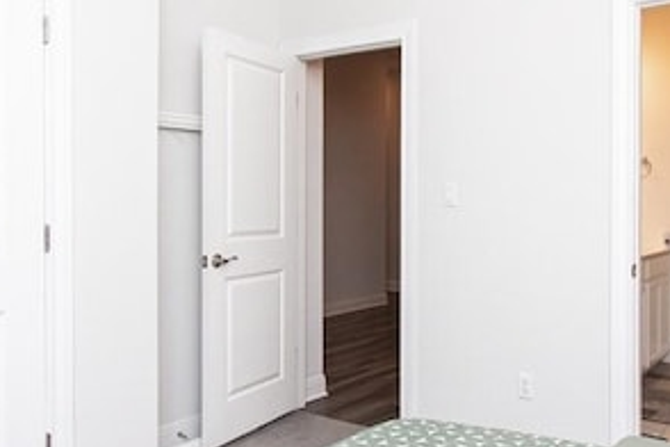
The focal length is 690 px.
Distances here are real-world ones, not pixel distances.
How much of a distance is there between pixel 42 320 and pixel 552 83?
2.20m

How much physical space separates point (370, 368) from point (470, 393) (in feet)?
5.40

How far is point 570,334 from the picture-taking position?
9.40 feet

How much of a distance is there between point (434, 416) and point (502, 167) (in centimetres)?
123

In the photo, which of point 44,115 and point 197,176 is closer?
point 44,115

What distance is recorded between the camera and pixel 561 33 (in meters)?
2.84

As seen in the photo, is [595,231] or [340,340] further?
[340,340]

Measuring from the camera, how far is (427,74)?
3.28m

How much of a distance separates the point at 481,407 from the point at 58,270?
6.17 feet

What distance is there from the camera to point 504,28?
9.87 feet

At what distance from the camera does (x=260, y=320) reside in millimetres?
3603

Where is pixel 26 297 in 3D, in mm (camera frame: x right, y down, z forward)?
(-1046, 249, 2506)

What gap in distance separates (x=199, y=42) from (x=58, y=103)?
1086mm

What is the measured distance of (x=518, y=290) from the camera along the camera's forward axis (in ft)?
9.90

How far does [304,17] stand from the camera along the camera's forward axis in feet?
12.3

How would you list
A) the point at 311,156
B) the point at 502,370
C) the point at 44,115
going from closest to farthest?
the point at 44,115
the point at 502,370
the point at 311,156

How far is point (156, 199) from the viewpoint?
291cm

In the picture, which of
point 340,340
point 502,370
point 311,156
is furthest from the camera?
point 340,340

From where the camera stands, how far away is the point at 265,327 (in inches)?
143

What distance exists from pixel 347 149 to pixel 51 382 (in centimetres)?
495

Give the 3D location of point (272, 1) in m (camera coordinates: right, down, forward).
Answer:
(-0.34, -1.25, 3.85)

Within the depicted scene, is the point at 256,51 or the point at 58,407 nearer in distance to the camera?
the point at 58,407

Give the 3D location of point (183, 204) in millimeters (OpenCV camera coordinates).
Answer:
(-711, -98, 3394)
